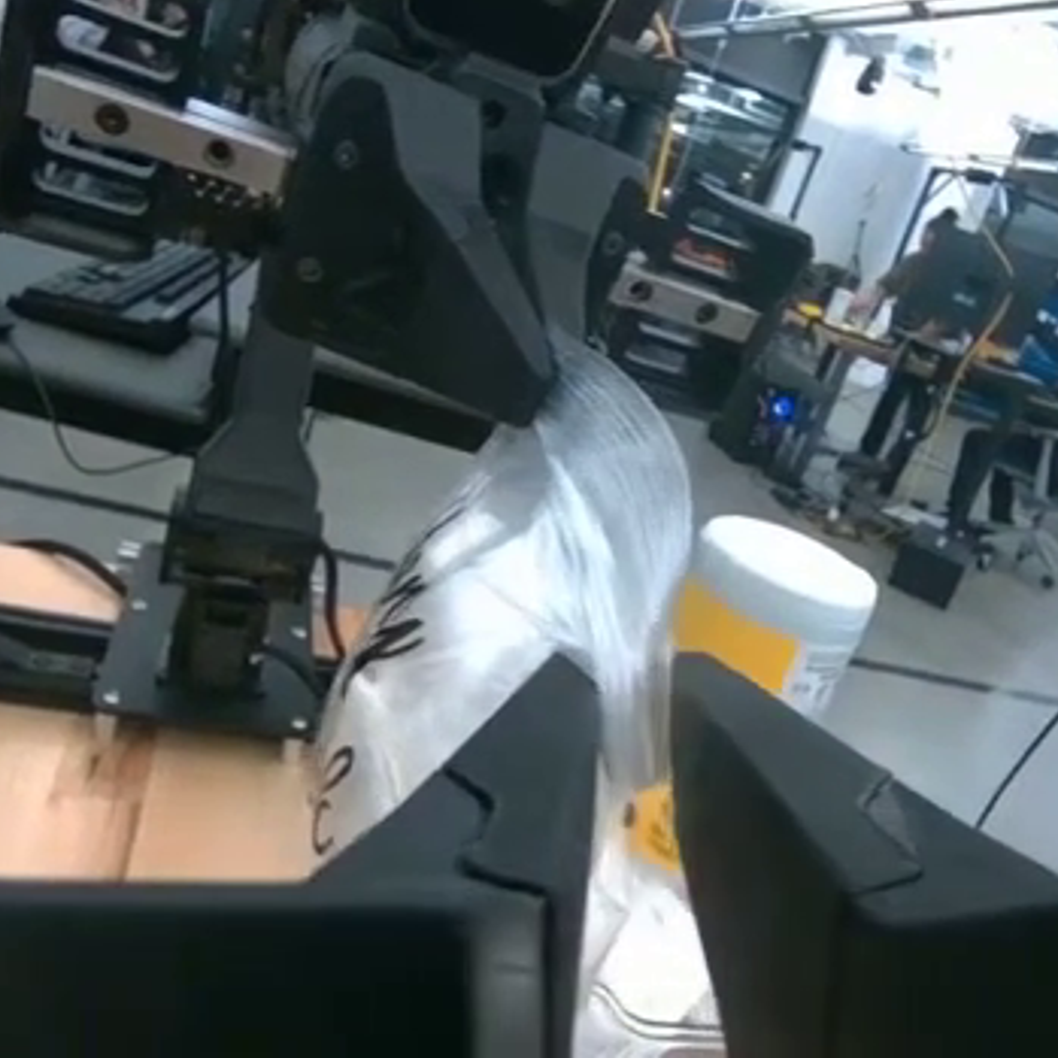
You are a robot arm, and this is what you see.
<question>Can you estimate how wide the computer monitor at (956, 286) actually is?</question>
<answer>I'd say 41.2 cm.</answer>
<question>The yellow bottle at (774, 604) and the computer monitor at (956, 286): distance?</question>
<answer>roughly 468.4 cm</answer>
